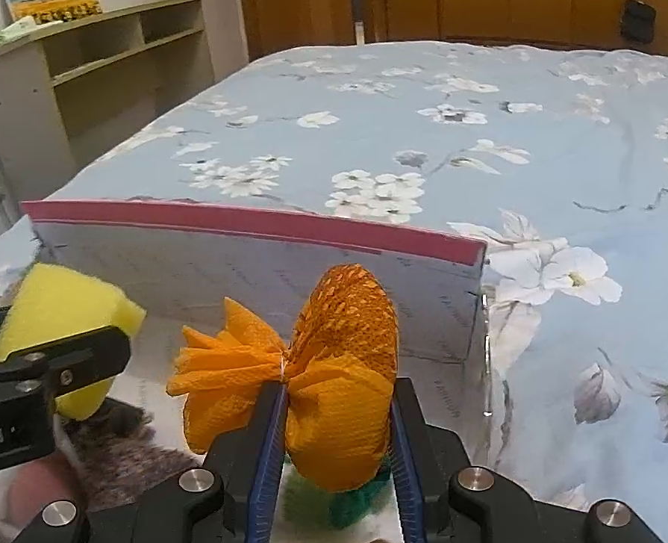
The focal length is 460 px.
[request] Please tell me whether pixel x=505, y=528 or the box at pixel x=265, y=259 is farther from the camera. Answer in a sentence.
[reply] The box at pixel x=265, y=259 lies farther out.
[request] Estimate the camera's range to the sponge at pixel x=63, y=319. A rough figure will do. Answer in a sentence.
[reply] Its depth is about 7 inches.
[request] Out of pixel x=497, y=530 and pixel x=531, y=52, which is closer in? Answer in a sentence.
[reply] It looks like pixel x=497, y=530 is nearer.
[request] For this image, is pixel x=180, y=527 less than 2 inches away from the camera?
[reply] No.
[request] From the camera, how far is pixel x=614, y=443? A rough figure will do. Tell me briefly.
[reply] Around 6 inches.
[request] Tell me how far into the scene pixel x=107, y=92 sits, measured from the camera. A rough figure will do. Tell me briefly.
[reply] About 68 inches from the camera.
